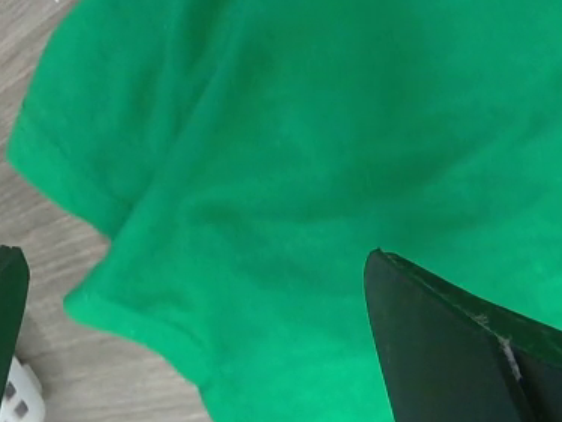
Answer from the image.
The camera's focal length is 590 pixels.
camera range to the spot at pixel x=442, y=209 = 17.3 centimetres
camera-nearest of the spot at pixel x=283, y=0 and the spot at pixel x=340, y=256 = The spot at pixel x=283, y=0
measured depth of the spot at pixel x=410, y=319 = 12.4 centimetres
measured depth of the spot at pixel x=365, y=5 = 15.3 centimetres
